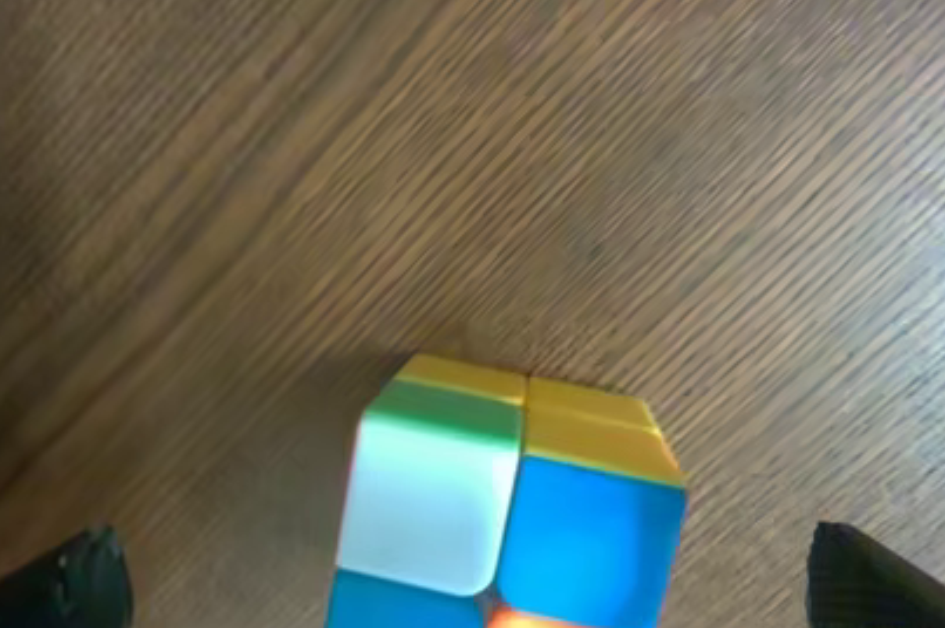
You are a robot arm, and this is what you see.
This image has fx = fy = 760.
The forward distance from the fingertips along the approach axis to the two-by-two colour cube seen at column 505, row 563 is 14 millimeters.
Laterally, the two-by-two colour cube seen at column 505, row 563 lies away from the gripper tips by 9 millimeters right.
